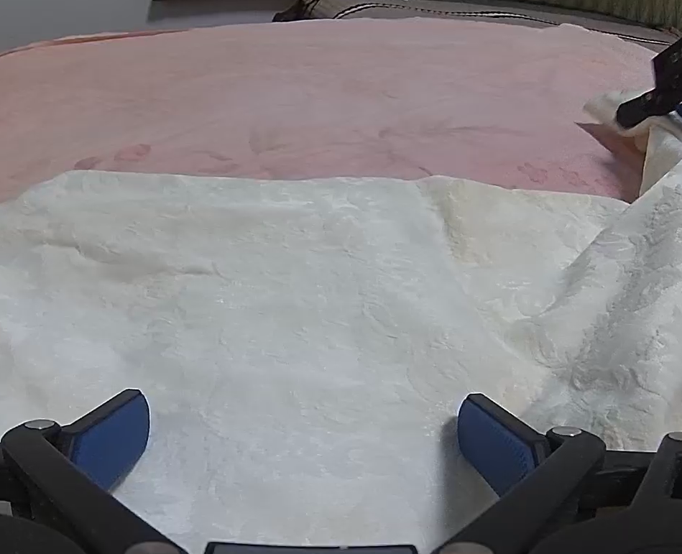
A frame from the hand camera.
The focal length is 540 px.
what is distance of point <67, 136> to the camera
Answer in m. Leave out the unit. 0.328
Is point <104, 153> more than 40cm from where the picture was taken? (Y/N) N
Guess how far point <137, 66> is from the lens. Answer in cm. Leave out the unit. 46.4
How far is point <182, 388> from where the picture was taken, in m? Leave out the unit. 0.156
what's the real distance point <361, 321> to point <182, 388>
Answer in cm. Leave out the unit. 6.1
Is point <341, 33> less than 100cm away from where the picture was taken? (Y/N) Y
